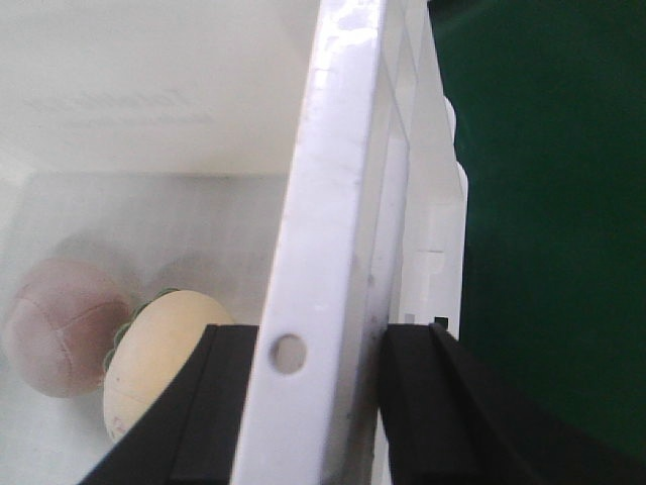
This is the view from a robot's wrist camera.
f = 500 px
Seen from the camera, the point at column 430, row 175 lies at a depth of 10 inches.
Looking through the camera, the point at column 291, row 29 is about 9 inches away.
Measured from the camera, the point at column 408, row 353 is 4 inches away.
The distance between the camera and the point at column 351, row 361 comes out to 3 inches.
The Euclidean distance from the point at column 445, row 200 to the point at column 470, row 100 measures 5 inches.
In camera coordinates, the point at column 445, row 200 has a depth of 12 inches.
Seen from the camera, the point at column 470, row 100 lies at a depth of 15 inches.
